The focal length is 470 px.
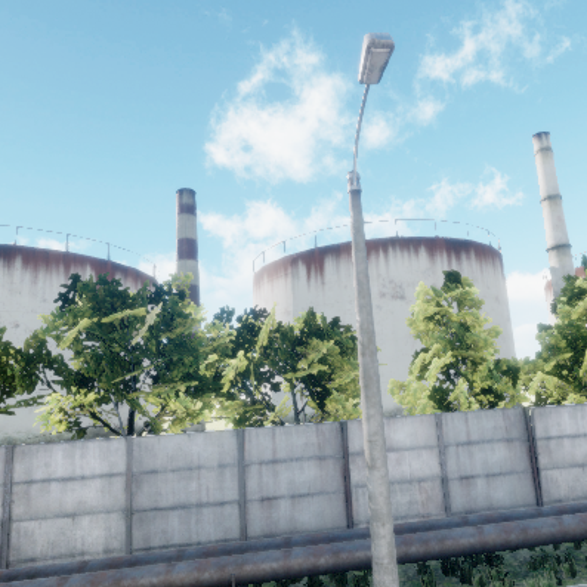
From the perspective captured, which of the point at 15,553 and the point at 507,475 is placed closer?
the point at 15,553

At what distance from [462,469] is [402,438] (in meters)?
2.01

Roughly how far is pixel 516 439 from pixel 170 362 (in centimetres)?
1097

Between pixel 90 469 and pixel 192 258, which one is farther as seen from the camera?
pixel 192 258

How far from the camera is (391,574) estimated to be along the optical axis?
7.99 m

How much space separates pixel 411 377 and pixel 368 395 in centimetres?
972

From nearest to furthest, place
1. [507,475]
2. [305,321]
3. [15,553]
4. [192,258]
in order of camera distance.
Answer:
[15,553], [507,475], [305,321], [192,258]

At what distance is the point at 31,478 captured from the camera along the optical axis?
1235 cm

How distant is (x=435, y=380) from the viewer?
17.1m

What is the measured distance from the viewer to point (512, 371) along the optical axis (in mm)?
16764

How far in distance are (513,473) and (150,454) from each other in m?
10.5

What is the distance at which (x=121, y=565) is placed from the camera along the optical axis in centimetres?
1027

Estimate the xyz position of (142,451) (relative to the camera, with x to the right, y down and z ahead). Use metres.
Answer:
(-3.93, 4.22, 12.61)

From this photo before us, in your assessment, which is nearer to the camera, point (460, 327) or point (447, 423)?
point (447, 423)

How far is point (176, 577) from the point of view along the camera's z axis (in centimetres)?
946

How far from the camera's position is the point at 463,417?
45.3ft

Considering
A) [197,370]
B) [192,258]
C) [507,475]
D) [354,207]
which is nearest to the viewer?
[354,207]

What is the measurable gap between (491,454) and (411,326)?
19.8 feet

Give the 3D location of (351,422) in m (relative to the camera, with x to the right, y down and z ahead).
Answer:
(1.70, 3.76, 13.45)

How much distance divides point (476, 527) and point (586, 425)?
611cm

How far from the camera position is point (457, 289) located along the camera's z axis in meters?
16.8

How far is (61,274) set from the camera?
80437mm

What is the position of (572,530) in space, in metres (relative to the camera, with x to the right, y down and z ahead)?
(6.52, 5.54, 10.42)
